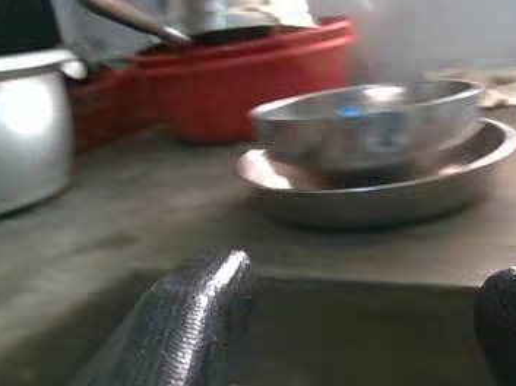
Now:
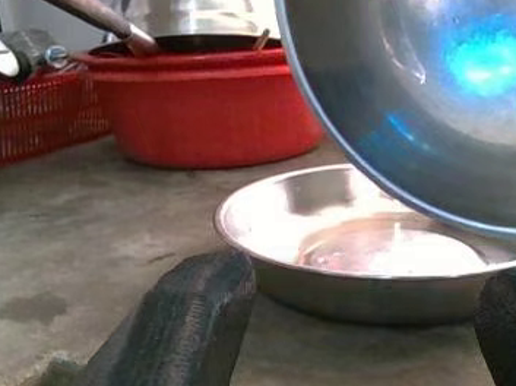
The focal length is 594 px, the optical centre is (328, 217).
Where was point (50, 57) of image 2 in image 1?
[108, 60]
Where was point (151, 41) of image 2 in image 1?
[187, 39]
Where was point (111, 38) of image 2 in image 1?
[155, 39]
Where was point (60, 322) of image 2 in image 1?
[135, 248]
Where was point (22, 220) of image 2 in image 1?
[99, 190]
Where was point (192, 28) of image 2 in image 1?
[221, 24]
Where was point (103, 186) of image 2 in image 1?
[158, 162]
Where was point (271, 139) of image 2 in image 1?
hidden
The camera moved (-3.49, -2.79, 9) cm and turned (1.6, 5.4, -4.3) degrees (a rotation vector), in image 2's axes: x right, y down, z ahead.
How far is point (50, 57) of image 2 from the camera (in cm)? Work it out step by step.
Same point in image 1: (108, 60)
Lens distortion: small
Corrected for the turn = (108, 60) rotated by (-1.6, -5.4, 4.3) degrees = (56, 53)
Parallax in x = 56 - 50 = 6 px, too small to triangulate
Estimated depth: about 52.0 cm
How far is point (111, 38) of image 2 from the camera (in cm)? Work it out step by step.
Same point in image 1: (155, 39)
Lens distortion: small
Corrected for the turn = (155, 39) rotated by (-1.6, -5.4, 4.3) degrees = (108, 37)
Parallax in x = 108 - 111 = -3 px, too small to triangulate
Estimated depth: about 51.7 cm
